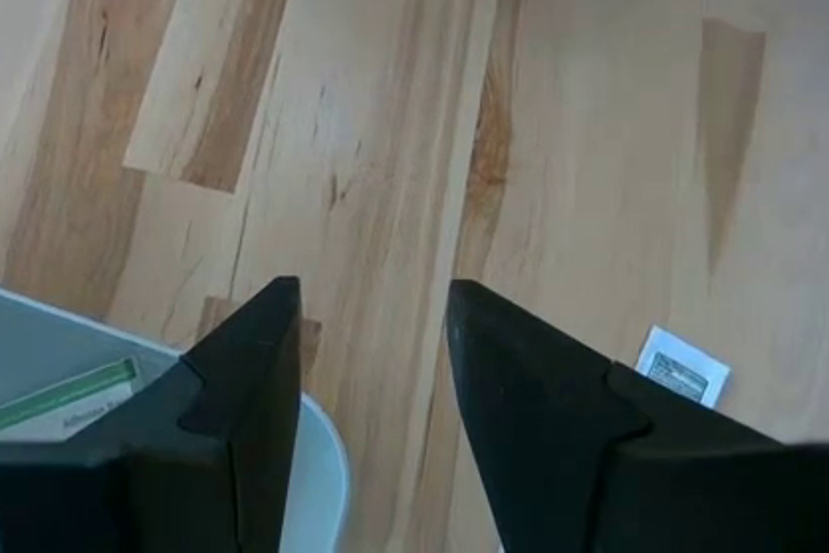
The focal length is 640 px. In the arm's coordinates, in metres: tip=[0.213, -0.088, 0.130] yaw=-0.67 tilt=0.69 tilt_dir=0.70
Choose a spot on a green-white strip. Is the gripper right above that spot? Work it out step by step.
Green-white strip: pixel (46, 405)
Spot straight below the gripper: (299, 369)
Gap right in the image ≈ -0.085 m
Gap up in the image ≈ -0.013 m
Image right, in the arm's axes = (cos(yaw), sin(yaw)) = (cos(-0.67), sin(-0.67)) = (0.784, -0.621)
Image up, in the arm's axes = (-sin(yaw), cos(yaw)) = (0.621, 0.784)
Move = gap right × image right + gap up × image up = -0.085 × (0.784, -0.621) + (-0.013) × (0.621, 0.784) = (-0.075, 0.043) m
Target = tip + move = (0.213, -0.088) + (-0.075, 0.043) = (0.138, -0.045) m
Length of the move = √((-0.075)² + 0.043²) = 0.086 m
Lined up (within 0.02 m)? 0.086 ≥ 0.02, so no
